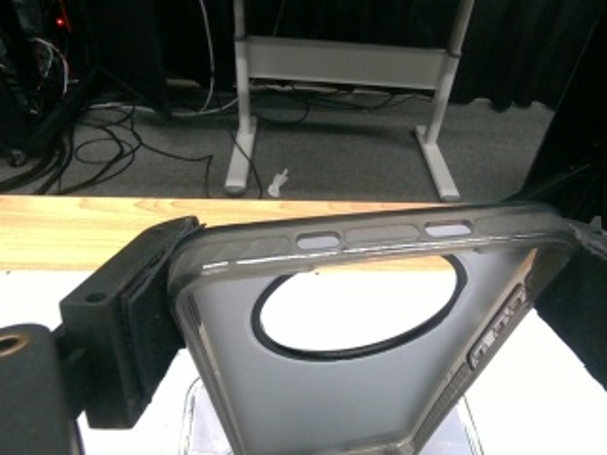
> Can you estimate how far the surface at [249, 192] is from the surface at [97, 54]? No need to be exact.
The surface at [97, 54] and the surface at [249, 192] are 0.90 m apart.
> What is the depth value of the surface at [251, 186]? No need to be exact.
From the lens, the surface at [251, 186] is about 1.50 m away.
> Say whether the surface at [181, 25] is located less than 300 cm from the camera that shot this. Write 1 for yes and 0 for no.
1
